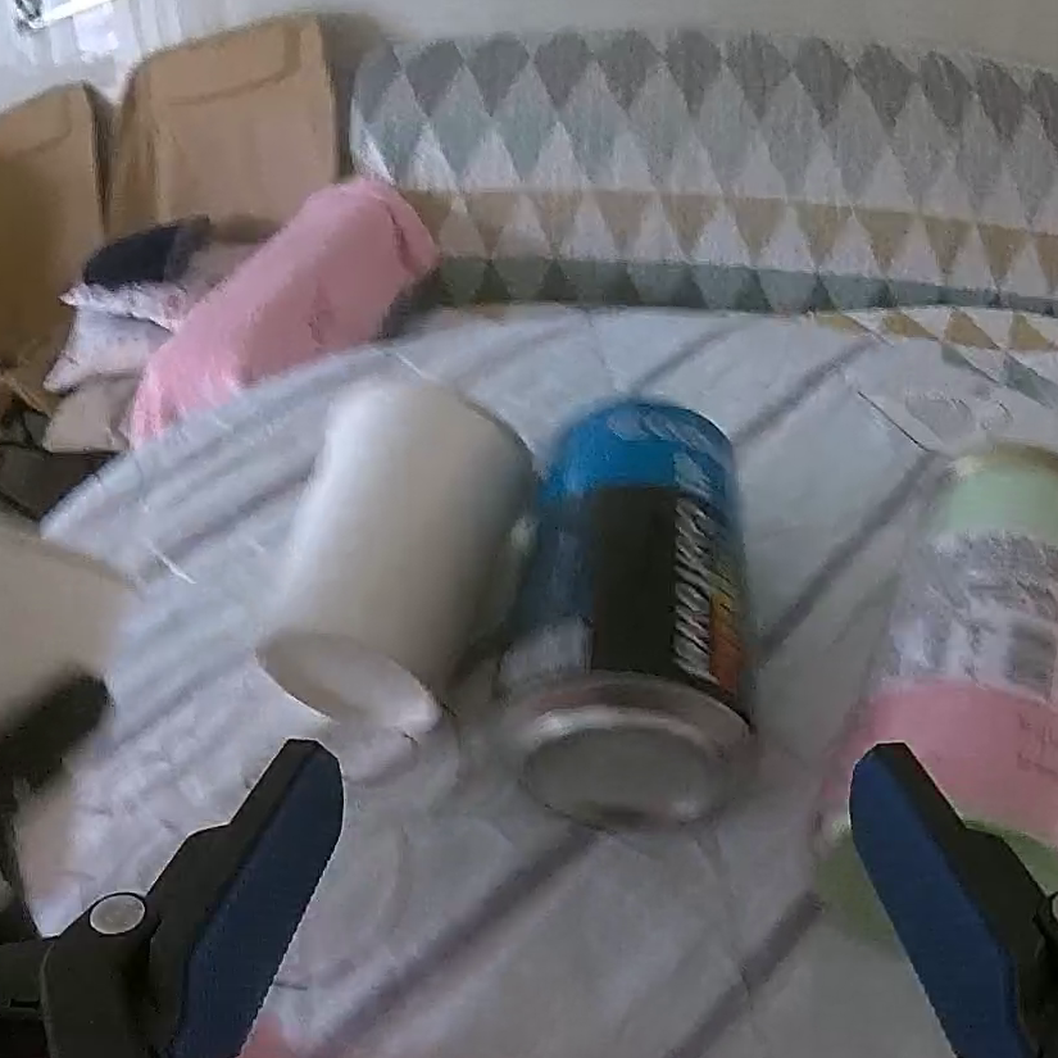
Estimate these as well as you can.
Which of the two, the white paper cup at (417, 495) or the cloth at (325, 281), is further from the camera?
The cloth is deeper.
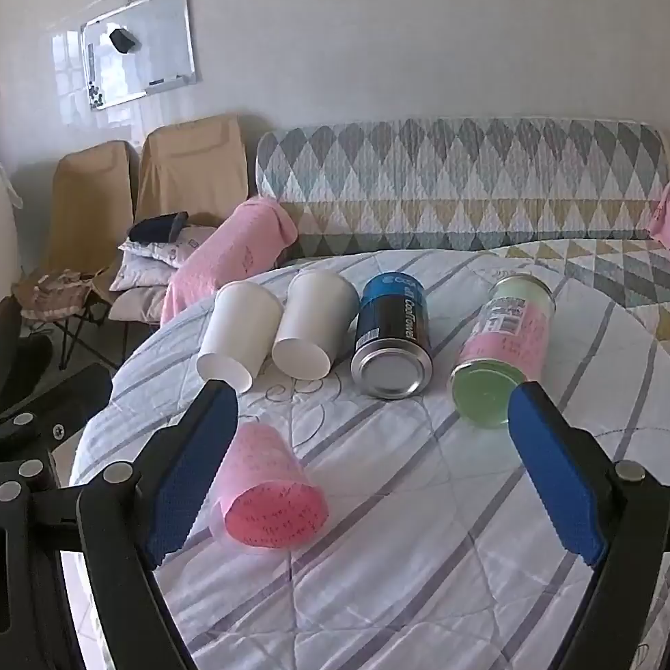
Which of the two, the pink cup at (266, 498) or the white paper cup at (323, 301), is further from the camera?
The white paper cup is deeper.
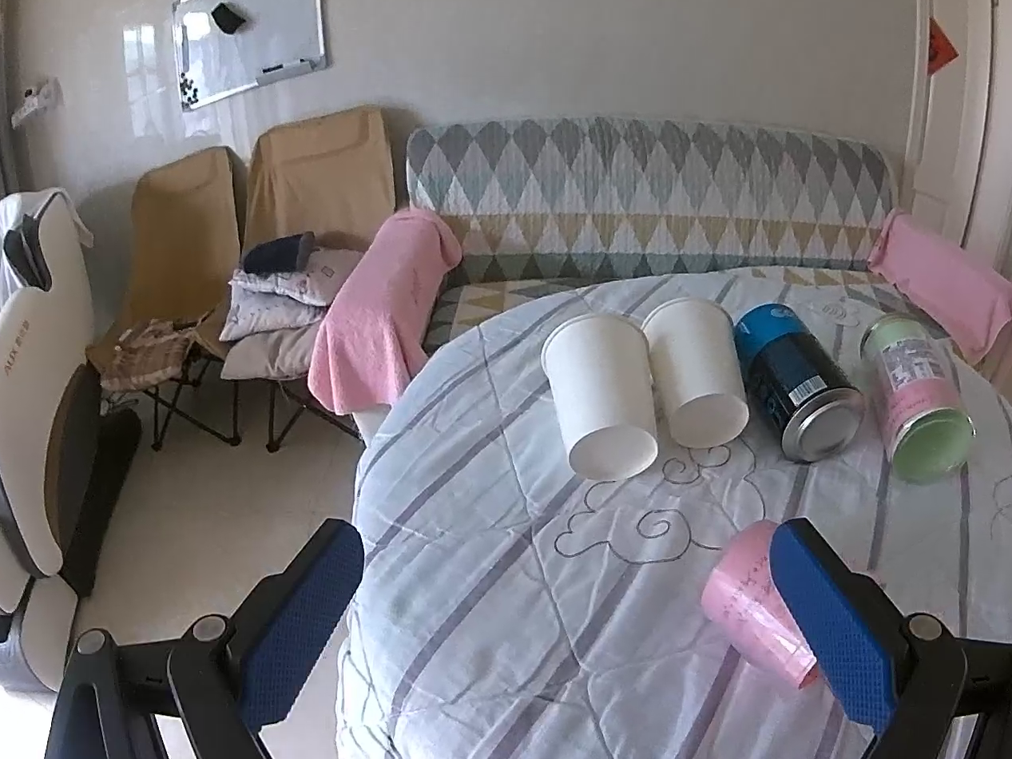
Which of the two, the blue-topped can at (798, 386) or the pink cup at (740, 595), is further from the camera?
The blue-topped can is deeper.
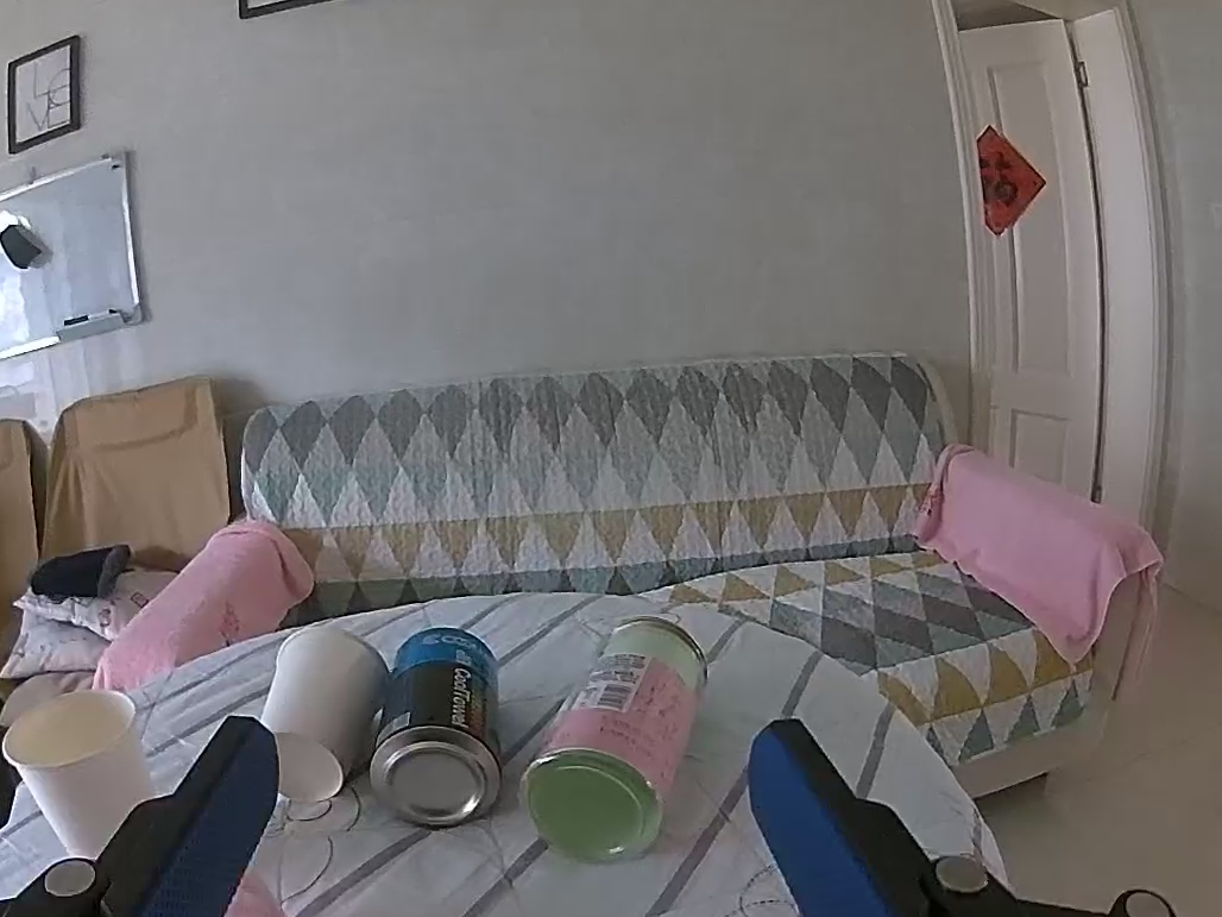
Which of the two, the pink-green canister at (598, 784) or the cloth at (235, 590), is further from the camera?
The cloth is deeper.
